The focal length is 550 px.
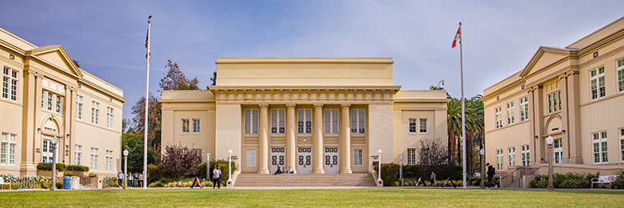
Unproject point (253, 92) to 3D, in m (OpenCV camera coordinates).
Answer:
(-5.00, -0.99, 46.56)

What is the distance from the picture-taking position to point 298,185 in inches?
1599

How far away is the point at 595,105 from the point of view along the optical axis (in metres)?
31.3

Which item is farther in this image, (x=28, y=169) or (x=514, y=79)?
(x=514, y=79)

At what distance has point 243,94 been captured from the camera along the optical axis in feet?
153

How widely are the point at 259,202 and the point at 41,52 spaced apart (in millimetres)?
25616

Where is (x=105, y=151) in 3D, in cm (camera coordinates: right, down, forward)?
(-1731, 398, 4581)

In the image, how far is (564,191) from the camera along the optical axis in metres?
22.4

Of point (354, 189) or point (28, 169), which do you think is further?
point (28, 169)

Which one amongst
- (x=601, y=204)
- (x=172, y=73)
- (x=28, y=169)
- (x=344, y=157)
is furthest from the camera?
(x=172, y=73)

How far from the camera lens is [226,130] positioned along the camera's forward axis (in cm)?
4628

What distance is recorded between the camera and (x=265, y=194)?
64.7 ft

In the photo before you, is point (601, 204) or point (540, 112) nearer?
point (601, 204)

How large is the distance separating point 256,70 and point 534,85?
22911mm

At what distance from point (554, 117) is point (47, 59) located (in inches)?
1309

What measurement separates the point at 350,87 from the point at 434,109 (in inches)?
328

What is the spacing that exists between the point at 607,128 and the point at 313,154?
23.8 m

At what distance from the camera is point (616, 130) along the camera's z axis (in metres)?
29.6

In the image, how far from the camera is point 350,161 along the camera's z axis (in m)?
47.0

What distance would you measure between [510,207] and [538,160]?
92.6 ft

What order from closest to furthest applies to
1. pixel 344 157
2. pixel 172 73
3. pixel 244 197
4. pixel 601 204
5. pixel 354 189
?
pixel 601 204, pixel 244 197, pixel 354 189, pixel 344 157, pixel 172 73

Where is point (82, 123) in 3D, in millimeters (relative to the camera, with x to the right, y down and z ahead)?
(-17331, 1477, 41250)

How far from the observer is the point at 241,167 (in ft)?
156
